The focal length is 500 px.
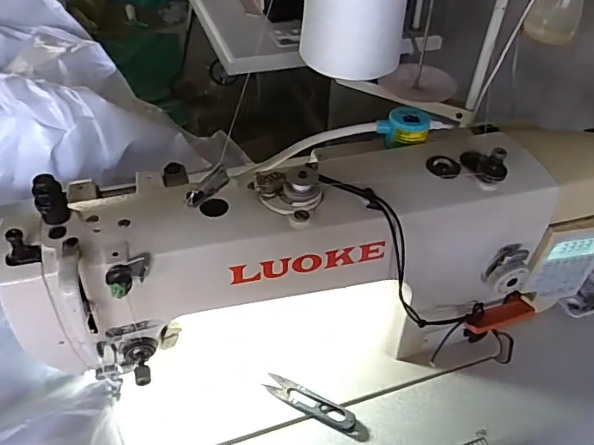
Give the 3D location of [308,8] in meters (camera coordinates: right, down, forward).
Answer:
(0.018, -0.343, 0.796)

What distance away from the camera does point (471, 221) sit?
16.96 inches

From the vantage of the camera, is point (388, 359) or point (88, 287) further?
point (388, 359)

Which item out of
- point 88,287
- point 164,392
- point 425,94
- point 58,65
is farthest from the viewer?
point 58,65

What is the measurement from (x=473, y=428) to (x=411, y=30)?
3.306 ft

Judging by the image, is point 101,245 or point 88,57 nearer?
point 101,245

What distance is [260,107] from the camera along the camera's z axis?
90.44 inches

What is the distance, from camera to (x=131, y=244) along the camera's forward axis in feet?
1.156

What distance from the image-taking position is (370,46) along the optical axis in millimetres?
760

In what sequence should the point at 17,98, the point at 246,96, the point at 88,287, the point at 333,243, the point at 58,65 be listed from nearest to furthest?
the point at 88,287 < the point at 333,243 < the point at 17,98 < the point at 58,65 < the point at 246,96

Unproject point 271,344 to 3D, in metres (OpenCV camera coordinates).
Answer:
(-0.029, 0.139, 0.566)

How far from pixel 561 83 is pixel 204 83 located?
1804mm

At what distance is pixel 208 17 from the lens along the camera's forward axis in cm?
130.4

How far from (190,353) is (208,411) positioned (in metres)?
0.078

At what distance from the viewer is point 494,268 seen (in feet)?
1.504

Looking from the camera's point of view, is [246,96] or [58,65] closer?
[58,65]

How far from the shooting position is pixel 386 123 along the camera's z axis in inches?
18.95

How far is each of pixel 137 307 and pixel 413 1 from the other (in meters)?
1.090

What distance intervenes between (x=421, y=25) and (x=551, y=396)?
0.979 m

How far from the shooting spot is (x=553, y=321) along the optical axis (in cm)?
58.9

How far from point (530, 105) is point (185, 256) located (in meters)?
0.960

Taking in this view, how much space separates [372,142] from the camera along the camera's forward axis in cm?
50.4

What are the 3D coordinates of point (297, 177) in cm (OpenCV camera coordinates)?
(0.0, -3.5, 38.6)
